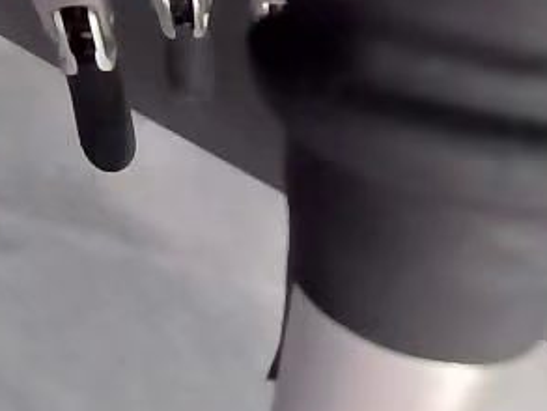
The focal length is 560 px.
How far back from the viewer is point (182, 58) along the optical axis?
158 millimetres

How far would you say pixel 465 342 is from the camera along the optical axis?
2.62 inches

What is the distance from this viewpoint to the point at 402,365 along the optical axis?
0.07 m

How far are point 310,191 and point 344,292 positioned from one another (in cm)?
1.3

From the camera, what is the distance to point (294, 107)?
62 millimetres

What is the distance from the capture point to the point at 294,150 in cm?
6.8

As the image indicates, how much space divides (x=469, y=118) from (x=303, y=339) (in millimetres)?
35

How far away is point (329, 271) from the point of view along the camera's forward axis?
0.227 feet

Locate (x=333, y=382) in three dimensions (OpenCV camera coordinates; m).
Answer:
(0.007, 0.021, 0.072)

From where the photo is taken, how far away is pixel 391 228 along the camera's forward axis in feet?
0.20

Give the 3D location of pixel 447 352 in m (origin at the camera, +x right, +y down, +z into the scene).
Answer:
(0.020, 0.016, 0.067)

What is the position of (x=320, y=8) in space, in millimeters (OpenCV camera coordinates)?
(5, -21, 58)

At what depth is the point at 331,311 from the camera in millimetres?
70

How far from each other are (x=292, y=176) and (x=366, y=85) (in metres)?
0.02

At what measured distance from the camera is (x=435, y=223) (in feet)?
0.20
